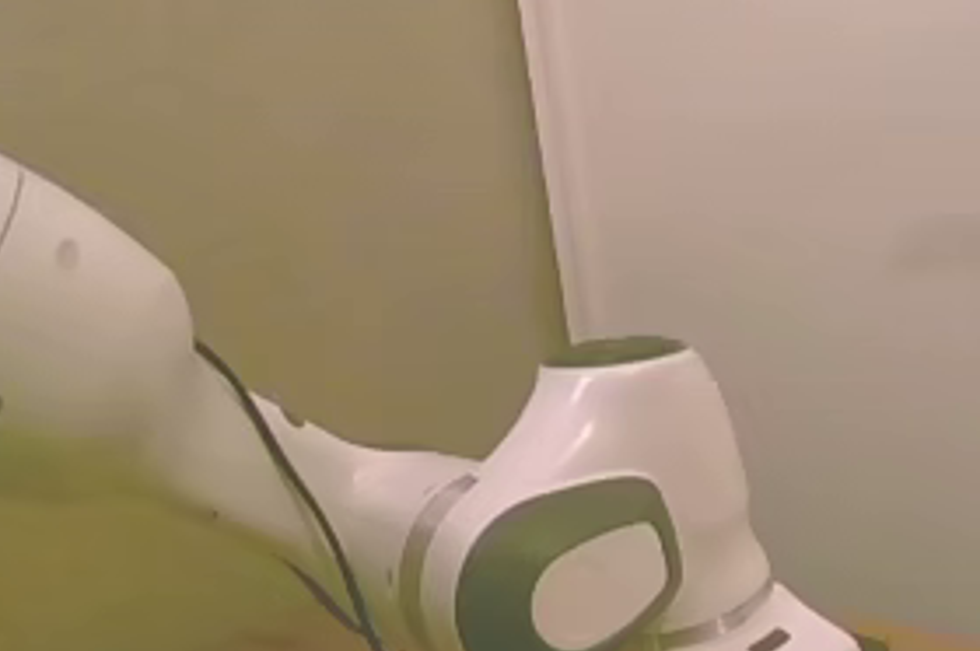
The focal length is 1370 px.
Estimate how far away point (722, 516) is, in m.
0.632
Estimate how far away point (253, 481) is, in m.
0.606
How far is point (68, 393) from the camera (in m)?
0.441
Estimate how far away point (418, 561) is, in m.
0.582
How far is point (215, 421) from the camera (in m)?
0.587
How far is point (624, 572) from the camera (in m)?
0.582
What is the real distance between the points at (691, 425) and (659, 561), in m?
0.065
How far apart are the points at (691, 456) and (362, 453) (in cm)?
16.0
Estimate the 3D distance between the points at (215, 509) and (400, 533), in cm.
8.1
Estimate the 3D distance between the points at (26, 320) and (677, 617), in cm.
31.8
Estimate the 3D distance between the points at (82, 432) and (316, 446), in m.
0.184
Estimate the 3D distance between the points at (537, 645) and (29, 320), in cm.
23.6
